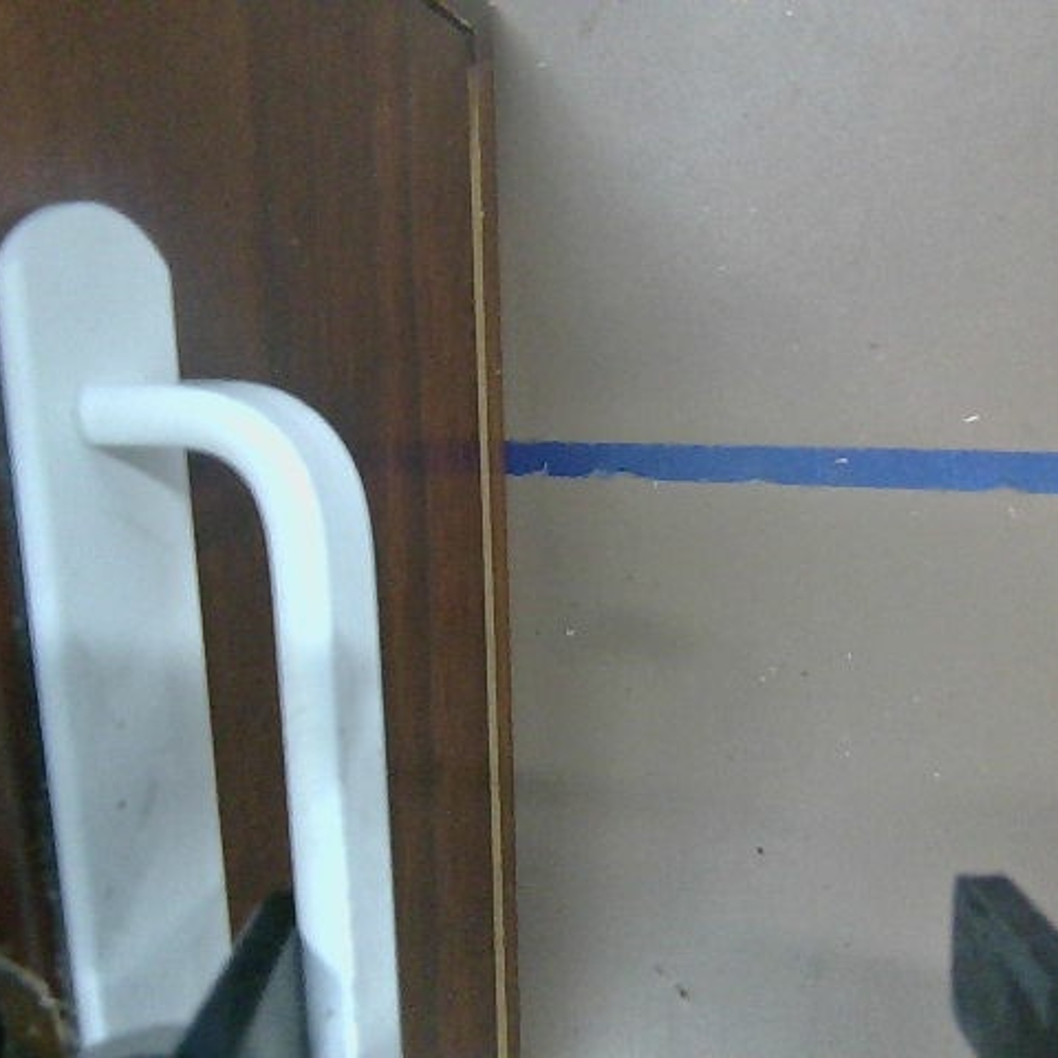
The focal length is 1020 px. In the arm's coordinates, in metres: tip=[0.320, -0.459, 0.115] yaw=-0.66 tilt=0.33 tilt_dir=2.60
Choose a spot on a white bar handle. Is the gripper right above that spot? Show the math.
White bar handle: pixel (325, 660)
Where the gripper would land: (747, 691)
Gap right in the picture: about -0.025 m
Gap up in the picture: about 0.049 m
Picture right, in the arm's axes = (cos(yaw), sin(yaw)) = (cos(-0.66), sin(-0.66)) = (0.790, -0.613)
Picture up, in the arm's axes = (-sin(yaw), cos(yaw)) = (0.613, 0.790)
Move = gap right * picture right + gap up * picture up = -0.025 * (0.790, -0.613) + 0.049 * (0.613, 0.790) = (0.010, 0.054) m
New position = tip + move = (0.320, -0.459) + (0.010, 0.054) = (0.330, -0.405) m
Distance to move = sqrt(0.010^2 + 0.054^2) = 0.055 m
Lined up (within 0.02 m)? 0.055 >= 0.02, so no
